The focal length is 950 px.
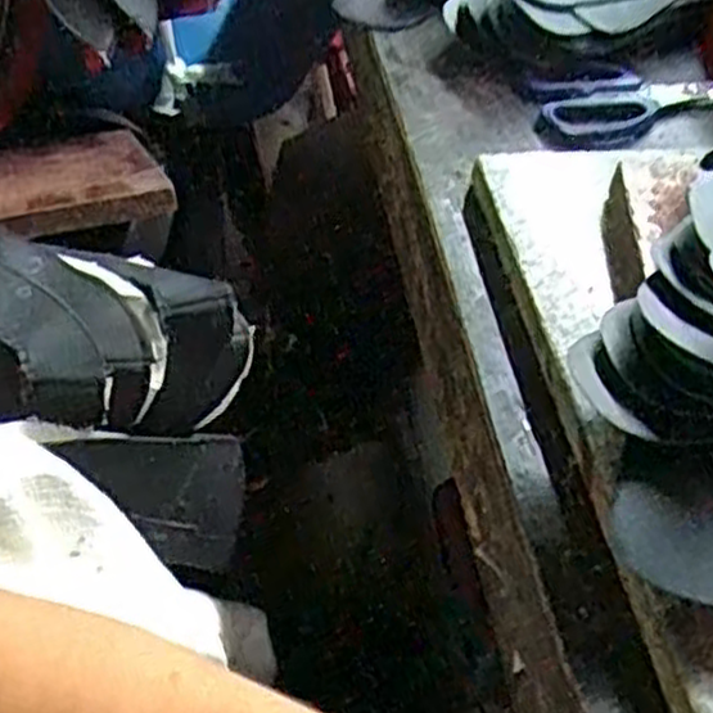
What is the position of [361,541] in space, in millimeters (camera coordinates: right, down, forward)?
(3, 114, 579)

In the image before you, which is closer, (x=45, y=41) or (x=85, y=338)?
(x=85, y=338)

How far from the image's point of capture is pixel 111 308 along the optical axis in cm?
54.8

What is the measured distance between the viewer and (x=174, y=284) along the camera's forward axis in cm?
56.7

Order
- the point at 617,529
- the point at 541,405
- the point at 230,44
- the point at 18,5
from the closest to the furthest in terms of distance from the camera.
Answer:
the point at 617,529, the point at 541,405, the point at 18,5, the point at 230,44

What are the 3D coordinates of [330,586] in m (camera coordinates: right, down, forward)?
(-0.016, 0.142, 0.581)

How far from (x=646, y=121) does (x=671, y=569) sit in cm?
35.7

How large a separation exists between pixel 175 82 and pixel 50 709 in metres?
0.77

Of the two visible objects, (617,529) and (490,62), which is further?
(490,62)

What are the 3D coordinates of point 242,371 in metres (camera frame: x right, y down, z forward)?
(-0.074, 0.010, 0.613)

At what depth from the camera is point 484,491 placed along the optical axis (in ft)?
1.50

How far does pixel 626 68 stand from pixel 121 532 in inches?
16.93

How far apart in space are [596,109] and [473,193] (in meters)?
0.13

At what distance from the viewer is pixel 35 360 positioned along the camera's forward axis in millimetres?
501

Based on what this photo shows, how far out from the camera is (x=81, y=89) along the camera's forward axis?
85.6 centimetres

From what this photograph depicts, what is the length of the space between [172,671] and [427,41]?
0.50 m

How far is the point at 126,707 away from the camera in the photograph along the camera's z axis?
0.26 m

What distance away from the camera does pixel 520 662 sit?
0.41 m

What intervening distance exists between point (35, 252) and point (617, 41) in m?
0.39

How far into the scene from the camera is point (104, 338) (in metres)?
0.52

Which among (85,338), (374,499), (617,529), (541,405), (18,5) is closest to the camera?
(617,529)

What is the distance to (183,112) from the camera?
3.189 feet

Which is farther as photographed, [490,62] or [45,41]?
[45,41]
